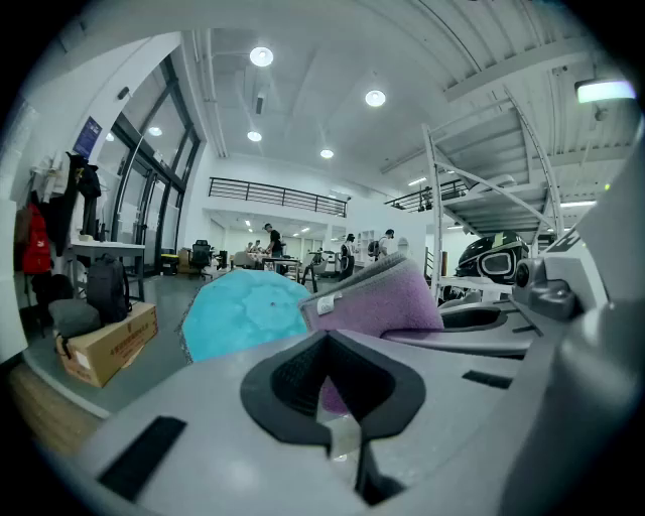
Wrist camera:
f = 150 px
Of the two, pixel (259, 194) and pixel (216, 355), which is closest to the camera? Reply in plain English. Should be pixel (216, 355).
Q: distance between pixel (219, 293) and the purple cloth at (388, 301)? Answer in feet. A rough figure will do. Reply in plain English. It comes to 3 ft.
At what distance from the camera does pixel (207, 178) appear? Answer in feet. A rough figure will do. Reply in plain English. Pixel (207, 178) sits about 15 ft away.
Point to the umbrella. I can't find the umbrella in this picture.
